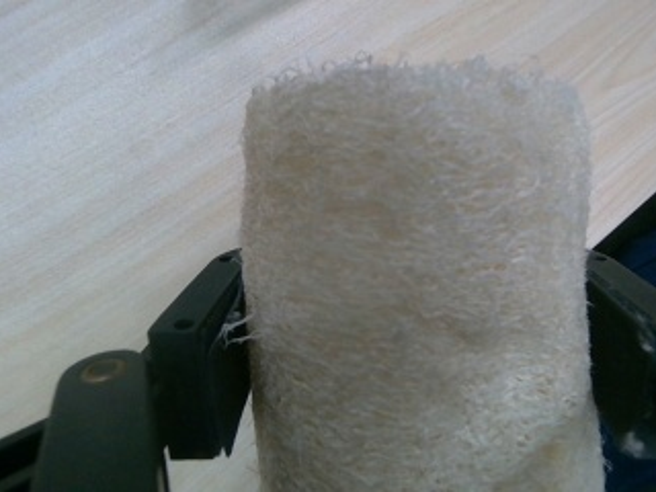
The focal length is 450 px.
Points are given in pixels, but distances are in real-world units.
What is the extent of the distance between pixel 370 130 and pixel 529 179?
0.024 m

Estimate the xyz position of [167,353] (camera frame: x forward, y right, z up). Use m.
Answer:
(0.069, -0.024, -0.016)

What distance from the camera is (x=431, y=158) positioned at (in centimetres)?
6.1

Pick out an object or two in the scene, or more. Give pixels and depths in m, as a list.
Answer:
- loofah (413, 288): 0.063 m

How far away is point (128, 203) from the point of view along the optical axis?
0.559ft

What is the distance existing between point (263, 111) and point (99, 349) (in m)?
0.145

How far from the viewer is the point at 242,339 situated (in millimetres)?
83

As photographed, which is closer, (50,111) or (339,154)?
(339,154)

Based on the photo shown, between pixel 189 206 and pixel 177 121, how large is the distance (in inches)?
1.24

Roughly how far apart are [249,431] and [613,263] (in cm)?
16.5

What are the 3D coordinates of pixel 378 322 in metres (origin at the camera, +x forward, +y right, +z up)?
(0.065, 0.007, -0.011)

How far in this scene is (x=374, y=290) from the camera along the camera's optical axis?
6.4 centimetres

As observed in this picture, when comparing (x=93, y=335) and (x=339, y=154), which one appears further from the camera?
(x=93, y=335)

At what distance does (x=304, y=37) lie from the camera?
0.179 metres

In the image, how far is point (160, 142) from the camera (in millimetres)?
170

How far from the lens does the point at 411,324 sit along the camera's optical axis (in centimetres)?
6.4

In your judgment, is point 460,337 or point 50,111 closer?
point 460,337

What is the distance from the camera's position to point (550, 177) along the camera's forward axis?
0.206ft
